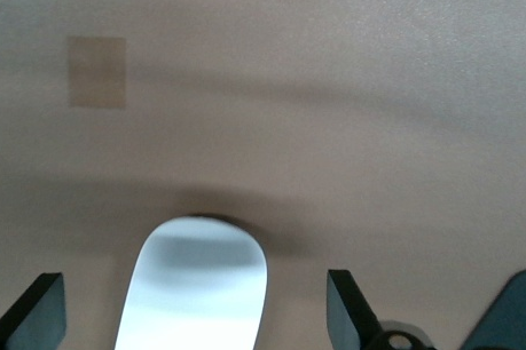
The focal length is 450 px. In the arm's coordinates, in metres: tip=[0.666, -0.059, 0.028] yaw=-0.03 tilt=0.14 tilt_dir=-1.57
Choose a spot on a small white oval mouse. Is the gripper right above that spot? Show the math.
Small white oval mouse: at (193, 310)
Where the gripper would land: (201, 241)
Offset right in the picture ~ -0.004 m
Offset up in the picture ~ -0.030 m
Picture right, in the arm's axes = (cos(yaw), sin(yaw)) = (cos(-0.03), sin(-0.03)) = (1.000, -0.030)
Picture up, in the arm's axes = (-sin(yaw), cos(yaw)) = (0.030, 1.000)
Move = offset right * picture right + offset up * picture up = -0.004 * (1.000, -0.030) + (-0.030) * (0.030, 1.000) = (-0.005, -0.030) m
New position = tip + move = (0.666, -0.059) + (-0.005, -0.030) = (0.661, -0.089) m
Distance to move = sqrt((-0.005)**2 + (-0.030)**2) = 0.030 m
Lined up (within 0.02 m)? 0.030 >= 0.02, so no
